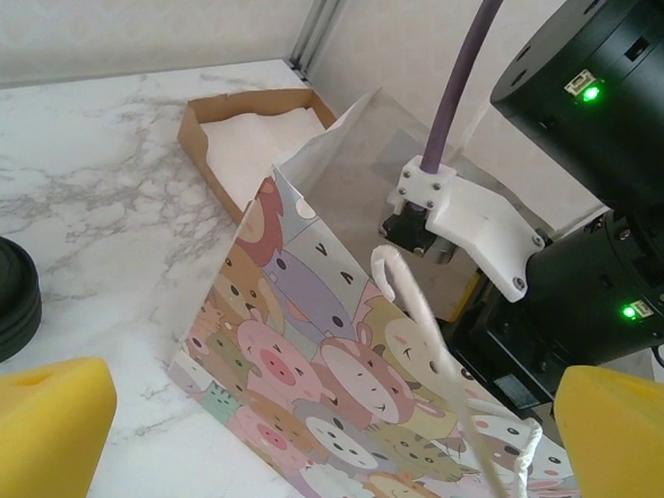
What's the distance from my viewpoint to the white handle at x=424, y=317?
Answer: It's 172 millimeters away.
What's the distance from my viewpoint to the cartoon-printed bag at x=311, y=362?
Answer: It's 237 millimeters away.
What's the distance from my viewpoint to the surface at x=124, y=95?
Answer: It's 534 millimeters away.
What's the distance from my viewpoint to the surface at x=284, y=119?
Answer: It's 614 millimeters away.
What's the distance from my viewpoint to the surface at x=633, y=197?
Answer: It's 142 millimeters away.
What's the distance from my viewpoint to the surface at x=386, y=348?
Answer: It's 195 millimeters away.
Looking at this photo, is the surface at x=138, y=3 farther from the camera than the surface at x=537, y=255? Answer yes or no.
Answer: Yes.
